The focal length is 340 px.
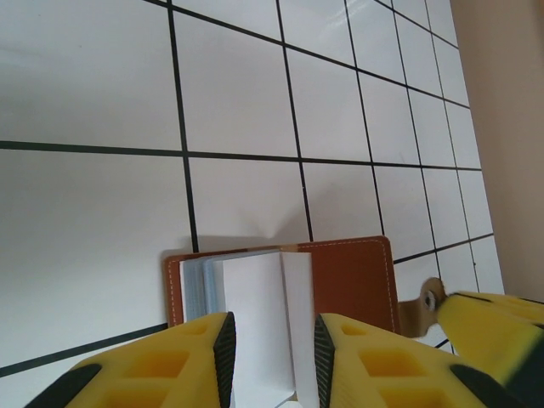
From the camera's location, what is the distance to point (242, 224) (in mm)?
228

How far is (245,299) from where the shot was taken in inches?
8.18

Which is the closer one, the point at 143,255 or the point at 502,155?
the point at 143,255

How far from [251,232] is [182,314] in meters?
0.070

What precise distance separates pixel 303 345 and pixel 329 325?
145mm

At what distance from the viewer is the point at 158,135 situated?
0.660 ft

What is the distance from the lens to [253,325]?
208 millimetres

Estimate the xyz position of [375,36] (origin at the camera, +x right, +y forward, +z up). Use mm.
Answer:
(119, 377, 191)

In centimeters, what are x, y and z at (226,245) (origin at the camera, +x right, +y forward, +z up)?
(-2.8, 21.8, -2.5)

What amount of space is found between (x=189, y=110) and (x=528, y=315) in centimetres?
20.8

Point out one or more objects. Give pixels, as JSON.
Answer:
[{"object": "brown cover", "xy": [353, 272]}]

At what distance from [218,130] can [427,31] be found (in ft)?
1.335

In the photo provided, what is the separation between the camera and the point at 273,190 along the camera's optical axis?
0.819 ft

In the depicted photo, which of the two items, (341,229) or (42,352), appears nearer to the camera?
(42,352)

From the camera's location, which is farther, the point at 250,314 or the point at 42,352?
the point at 250,314

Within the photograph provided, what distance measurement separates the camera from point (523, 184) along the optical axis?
52.0 centimetres

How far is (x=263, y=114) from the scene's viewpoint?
0.837 feet

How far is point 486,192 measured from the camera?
0.545 meters
